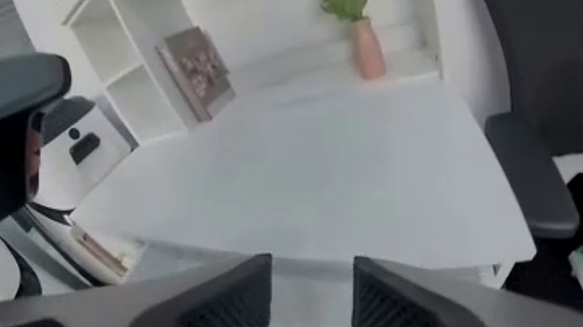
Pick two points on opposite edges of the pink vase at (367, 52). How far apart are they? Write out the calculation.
Physical span ~ 13.6 cm
Edge pixels: (359, 19), (374, 79)
Span in the image = sqrt((374 - 359)**2 + (79 - 19)**2) = 62 px
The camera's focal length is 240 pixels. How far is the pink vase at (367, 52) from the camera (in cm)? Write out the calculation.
Distance = focal length * physical span / span in the image = 240 * 13.6 / 62 = 52.6 cm
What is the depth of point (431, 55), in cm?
53.2
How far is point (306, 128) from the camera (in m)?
0.476
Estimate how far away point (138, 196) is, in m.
0.497
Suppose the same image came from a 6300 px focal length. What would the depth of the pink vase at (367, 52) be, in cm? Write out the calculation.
Distance = focal length * physical span / span in the image = 6300 * 13.6 / 62 = 1381.9 cm
